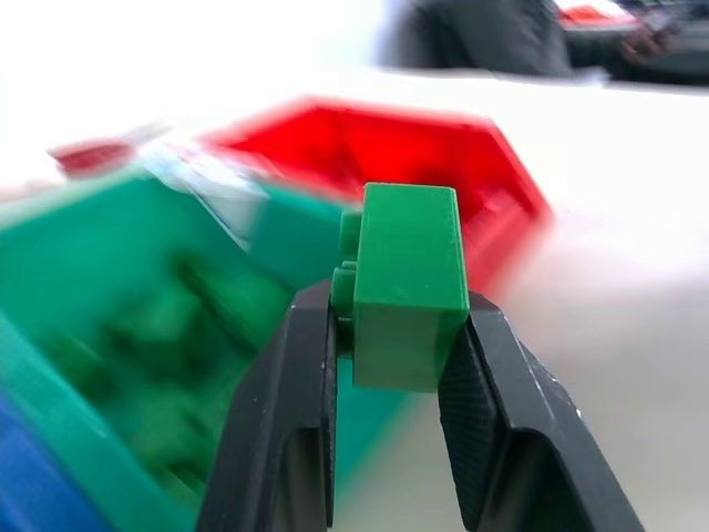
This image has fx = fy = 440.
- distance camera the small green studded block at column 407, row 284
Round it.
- 3 inches
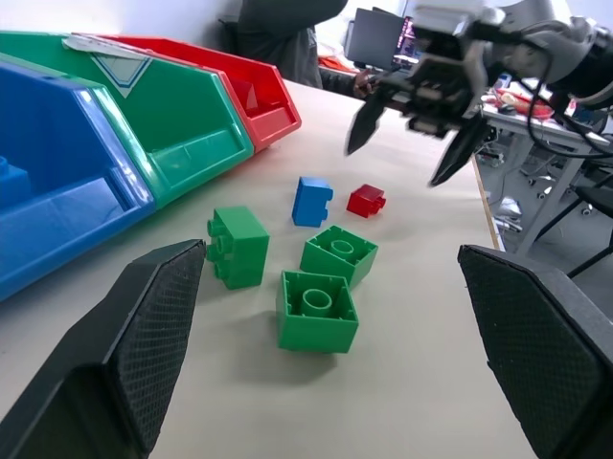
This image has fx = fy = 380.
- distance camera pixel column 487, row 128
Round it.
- 12 inches
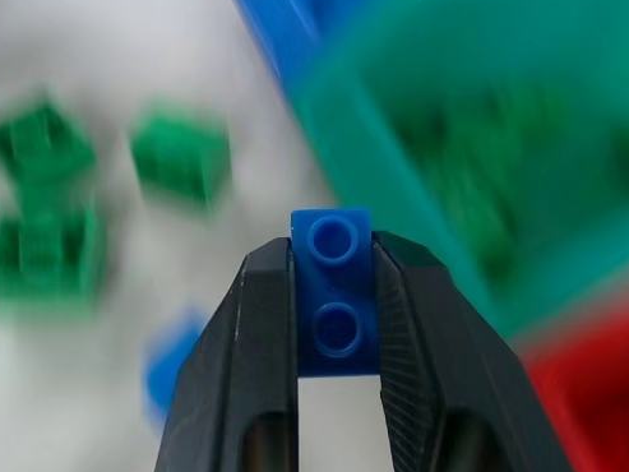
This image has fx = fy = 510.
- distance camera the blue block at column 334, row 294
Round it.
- 4 inches
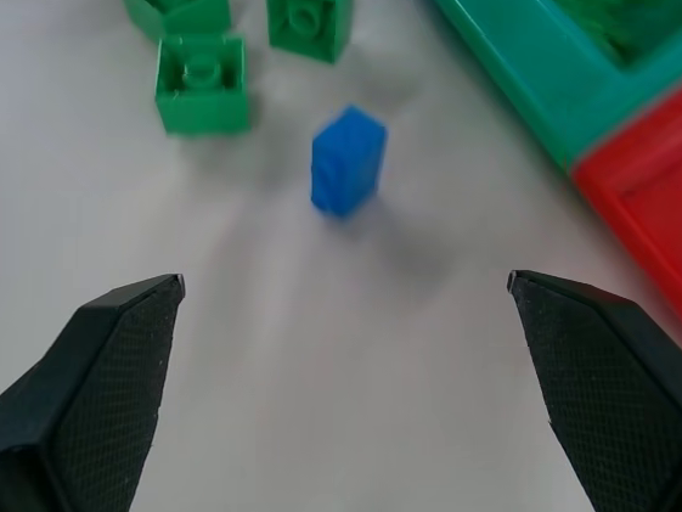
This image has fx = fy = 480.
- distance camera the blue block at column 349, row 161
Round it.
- 6 inches
